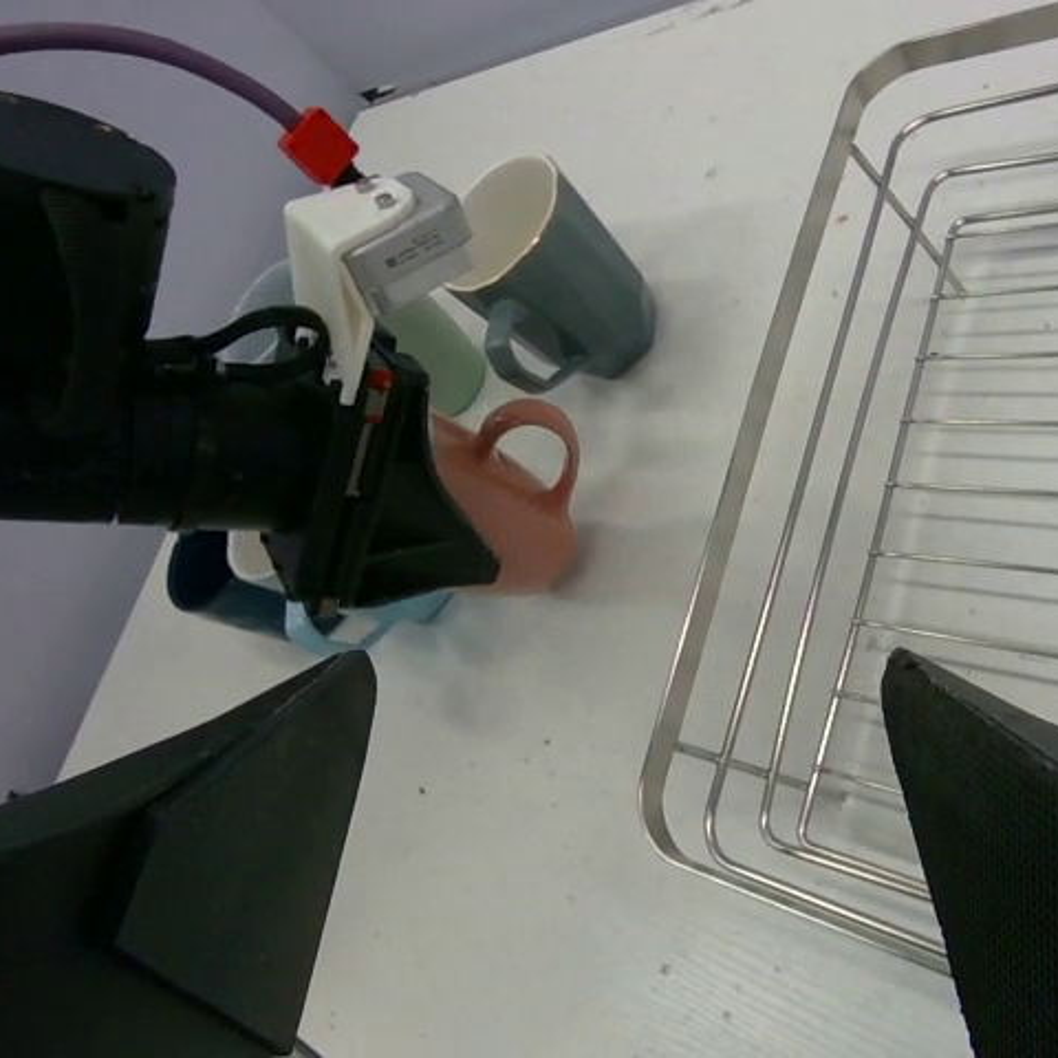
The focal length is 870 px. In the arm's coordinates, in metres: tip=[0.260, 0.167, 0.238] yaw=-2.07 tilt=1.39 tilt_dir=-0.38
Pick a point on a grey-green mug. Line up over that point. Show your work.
Grey-green mug: at (558, 265)
Going straight down, the gripper lands at: (970, 827)
Error right in the image ~ -0.124 m
Error up in the image ~ 0.261 m
Image right, in the arm's axes = (cos(yaw), sin(yaw)) = (cos(-2.07), sin(-2.07)) = (-0.479, -0.878)
Image up, in the arm's axes = (-sin(yaw), cos(yaw)) = (0.878, -0.479)
Move = error right * image right + error up * image up = -0.124 * (-0.479, -0.878) + 0.261 * (0.878, -0.479) = (0.289, -0.016) m
Goal = tip + move = (0.260, 0.167) + (0.289, -0.016) = (0.549, 0.151) m
Distance to move = sqrt(0.289**2 + (-0.016)**2) = 0.289 m
Lined up before the move (within 0.02 m)? 0.289 >= 0.02, so no
